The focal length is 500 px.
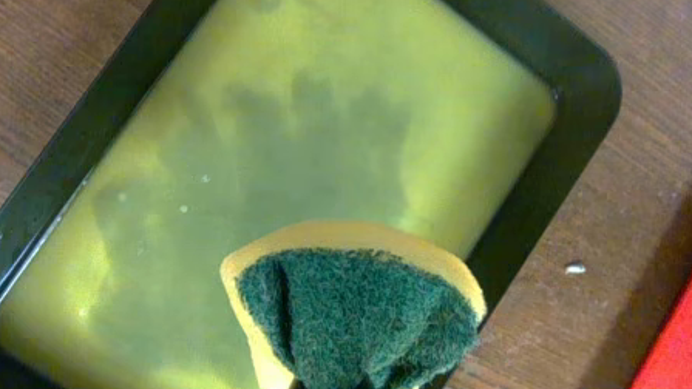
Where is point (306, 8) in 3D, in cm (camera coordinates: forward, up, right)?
(24.6, 8.9, -1.9)

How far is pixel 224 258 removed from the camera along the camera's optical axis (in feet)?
0.768

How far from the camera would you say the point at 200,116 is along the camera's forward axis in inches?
9.26

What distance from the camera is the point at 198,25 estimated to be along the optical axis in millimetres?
237

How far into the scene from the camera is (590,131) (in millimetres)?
235

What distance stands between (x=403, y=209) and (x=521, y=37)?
101 millimetres

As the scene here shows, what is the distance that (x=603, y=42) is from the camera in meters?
0.277

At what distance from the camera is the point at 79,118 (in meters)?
0.194

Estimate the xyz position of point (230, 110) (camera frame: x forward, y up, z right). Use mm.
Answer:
(238, 39, -54)

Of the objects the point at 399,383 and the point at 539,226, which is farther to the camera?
the point at 539,226

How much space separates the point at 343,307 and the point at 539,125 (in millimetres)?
212

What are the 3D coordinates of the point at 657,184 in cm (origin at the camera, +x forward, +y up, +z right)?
(28.0, 0.5, 17.2)

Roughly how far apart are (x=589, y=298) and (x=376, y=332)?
22.4 centimetres

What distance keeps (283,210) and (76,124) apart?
9.5 cm

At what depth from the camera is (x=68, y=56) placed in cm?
23.0

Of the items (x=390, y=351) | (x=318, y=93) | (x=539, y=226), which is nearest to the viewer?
(x=390, y=351)

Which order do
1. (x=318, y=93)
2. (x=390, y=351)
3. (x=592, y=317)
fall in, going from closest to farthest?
(x=390, y=351) < (x=318, y=93) < (x=592, y=317)

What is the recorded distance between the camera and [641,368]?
270 mm

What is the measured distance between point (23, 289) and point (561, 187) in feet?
0.804

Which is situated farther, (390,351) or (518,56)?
(518,56)

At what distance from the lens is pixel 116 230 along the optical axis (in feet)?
0.742

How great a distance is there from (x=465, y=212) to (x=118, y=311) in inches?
6.84

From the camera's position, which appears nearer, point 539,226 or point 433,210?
point 539,226
